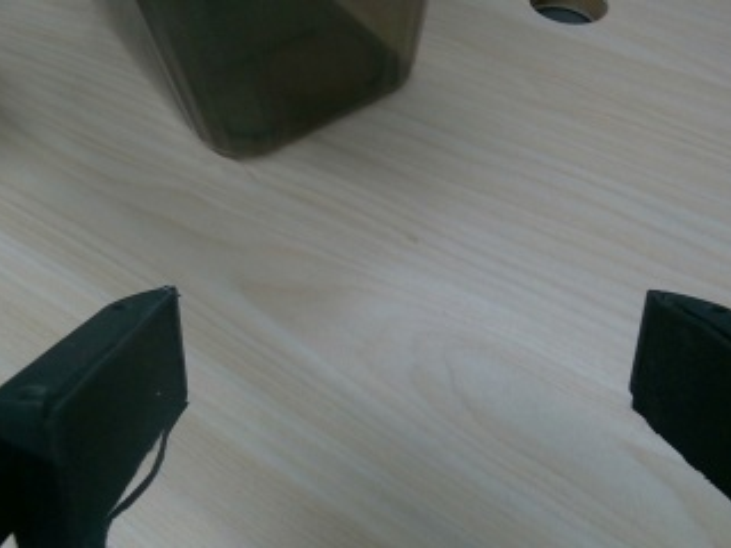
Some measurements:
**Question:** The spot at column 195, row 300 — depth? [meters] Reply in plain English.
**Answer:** The depth of the spot at column 195, row 300 is 0.204 m.

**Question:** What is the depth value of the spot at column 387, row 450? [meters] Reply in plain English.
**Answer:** As far as I can tell, the spot at column 387, row 450 is 0.173 m from the camera.

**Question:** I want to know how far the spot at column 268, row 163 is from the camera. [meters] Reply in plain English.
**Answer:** The distance from the camera to the spot at column 268, row 163 comes out to 0.244 m.

